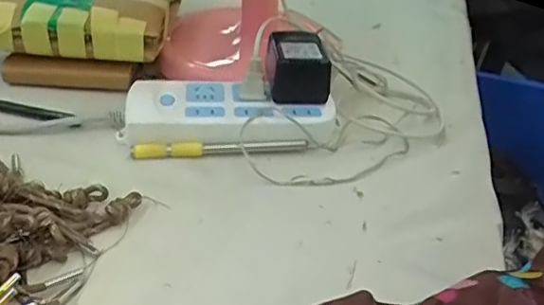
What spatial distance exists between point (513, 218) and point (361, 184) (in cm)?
85.6

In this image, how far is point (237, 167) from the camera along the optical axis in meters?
0.45

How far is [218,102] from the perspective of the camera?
49.5 cm

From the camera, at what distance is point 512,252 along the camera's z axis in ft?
3.66

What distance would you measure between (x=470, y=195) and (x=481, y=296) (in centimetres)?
19.3

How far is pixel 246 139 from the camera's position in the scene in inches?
18.74

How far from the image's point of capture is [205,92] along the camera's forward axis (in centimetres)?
51.3

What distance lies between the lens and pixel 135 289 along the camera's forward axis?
361 millimetres

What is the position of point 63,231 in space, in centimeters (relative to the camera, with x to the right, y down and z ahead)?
(-13.9, 5.3, 36.6)

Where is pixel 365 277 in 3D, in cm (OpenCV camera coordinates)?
(6.3, 8.4, 37.3)

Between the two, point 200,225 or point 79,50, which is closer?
point 200,225

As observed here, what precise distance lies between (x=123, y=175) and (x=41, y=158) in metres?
0.09

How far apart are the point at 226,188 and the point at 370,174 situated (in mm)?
122

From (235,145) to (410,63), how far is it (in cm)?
40.7

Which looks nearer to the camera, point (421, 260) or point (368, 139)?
point (421, 260)

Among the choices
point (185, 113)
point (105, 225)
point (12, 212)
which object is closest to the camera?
point (12, 212)

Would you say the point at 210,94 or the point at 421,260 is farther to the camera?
the point at 210,94

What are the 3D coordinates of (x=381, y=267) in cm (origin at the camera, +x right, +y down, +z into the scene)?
(7.5, 7.9, 37.8)

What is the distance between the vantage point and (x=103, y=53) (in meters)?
0.52

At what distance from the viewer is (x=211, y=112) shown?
483 mm

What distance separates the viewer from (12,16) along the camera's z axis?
51.0 centimetres

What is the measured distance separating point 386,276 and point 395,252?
25 mm

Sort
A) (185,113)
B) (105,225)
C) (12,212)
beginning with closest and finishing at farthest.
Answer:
(12,212)
(105,225)
(185,113)
